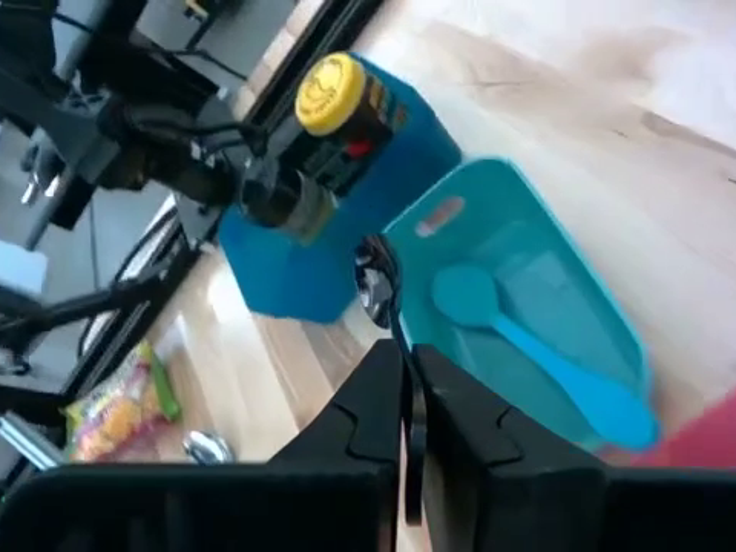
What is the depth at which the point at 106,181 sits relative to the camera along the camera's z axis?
0.468 meters

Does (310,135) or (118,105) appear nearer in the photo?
(310,135)

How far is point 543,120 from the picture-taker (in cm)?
32.0

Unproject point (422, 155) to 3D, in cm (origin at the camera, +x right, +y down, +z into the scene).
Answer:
(3.6, -7.9, 32.9)

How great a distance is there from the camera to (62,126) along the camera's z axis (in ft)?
1.447

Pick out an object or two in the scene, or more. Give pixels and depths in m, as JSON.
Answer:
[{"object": "blue spoon", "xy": [529, 345], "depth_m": 0.257}]

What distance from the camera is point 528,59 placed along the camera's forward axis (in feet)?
1.131

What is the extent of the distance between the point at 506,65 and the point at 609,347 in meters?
0.218

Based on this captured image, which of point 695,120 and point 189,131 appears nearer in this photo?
point 695,120

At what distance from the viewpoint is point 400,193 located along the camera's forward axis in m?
0.340

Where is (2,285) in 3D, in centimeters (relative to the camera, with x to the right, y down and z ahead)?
(-16.7, 0.5, 22.3)

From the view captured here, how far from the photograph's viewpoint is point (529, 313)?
27.9 centimetres

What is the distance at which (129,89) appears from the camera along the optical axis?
3.059 feet

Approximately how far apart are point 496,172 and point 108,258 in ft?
11.034

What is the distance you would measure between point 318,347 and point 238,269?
0.288 feet

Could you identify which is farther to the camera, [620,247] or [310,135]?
[310,135]

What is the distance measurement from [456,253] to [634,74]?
14.4 cm

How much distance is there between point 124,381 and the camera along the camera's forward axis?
0.515 m
